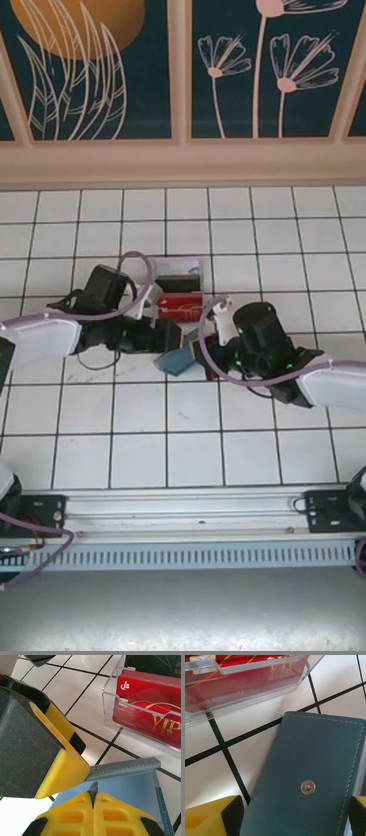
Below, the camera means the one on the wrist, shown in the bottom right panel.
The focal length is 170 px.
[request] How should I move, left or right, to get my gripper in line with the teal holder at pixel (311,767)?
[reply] Right
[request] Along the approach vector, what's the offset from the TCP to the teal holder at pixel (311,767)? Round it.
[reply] 2 centimetres
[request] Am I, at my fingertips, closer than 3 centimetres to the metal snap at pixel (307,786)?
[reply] Yes
